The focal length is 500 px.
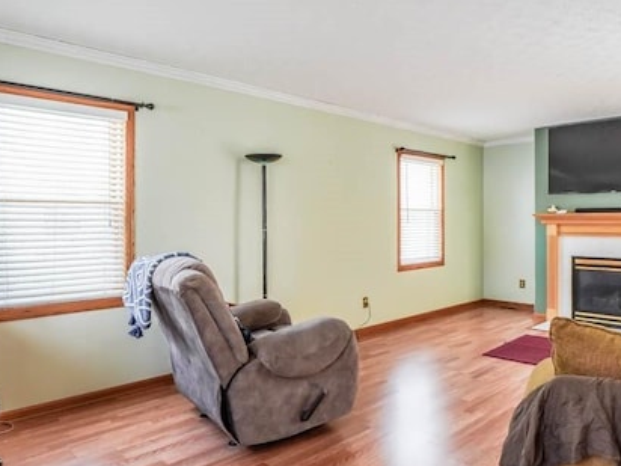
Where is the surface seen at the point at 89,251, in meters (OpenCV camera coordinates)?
(-1.51, 0.13, 3.48)

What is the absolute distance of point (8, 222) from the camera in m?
3.16

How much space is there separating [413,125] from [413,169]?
0.52 metres

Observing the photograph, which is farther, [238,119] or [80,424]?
[238,119]

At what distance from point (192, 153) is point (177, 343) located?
1572 mm

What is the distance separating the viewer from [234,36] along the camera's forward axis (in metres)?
3.20

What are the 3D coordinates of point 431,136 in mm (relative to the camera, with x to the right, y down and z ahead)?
(1517, -1197, 6218)

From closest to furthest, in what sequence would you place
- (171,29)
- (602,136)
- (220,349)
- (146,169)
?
(220,349)
(171,29)
(146,169)
(602,136)

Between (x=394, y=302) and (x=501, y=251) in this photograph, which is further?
(x=501, y=251)

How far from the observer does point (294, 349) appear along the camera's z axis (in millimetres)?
2678

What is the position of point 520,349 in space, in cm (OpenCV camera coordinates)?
(202, 111, 470)

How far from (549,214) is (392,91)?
2.69 metres

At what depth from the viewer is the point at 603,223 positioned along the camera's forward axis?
17.6 feet

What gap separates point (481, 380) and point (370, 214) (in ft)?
7.16

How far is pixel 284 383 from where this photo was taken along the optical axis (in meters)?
2.70

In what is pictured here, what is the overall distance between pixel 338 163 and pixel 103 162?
2315mm

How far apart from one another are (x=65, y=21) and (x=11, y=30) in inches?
15.8

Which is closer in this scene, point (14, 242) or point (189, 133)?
point (14, 242)

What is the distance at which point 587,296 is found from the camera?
5.61 metres

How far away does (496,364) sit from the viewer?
4.24m

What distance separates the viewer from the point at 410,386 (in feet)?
12.1

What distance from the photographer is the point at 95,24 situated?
3023 millimetres

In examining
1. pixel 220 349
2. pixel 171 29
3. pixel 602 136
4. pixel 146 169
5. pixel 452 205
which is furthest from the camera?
pixel 452 205
